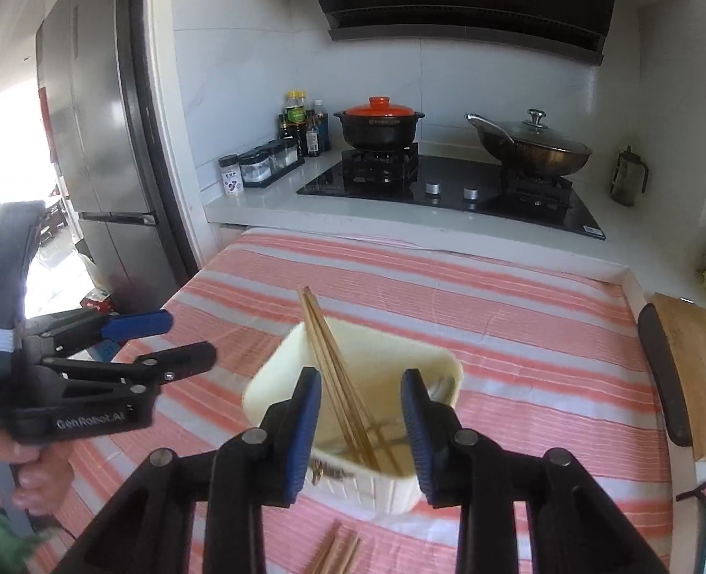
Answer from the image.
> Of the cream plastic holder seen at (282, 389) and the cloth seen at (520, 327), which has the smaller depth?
The cream plastic holder.
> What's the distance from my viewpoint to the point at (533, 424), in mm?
308 millimeters.
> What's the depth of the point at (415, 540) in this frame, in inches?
9.0 inches.
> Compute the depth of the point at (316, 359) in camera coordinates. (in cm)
29.9 centimeters.
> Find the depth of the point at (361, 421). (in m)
0.282 meters.
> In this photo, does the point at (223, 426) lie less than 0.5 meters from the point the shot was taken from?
Yes.
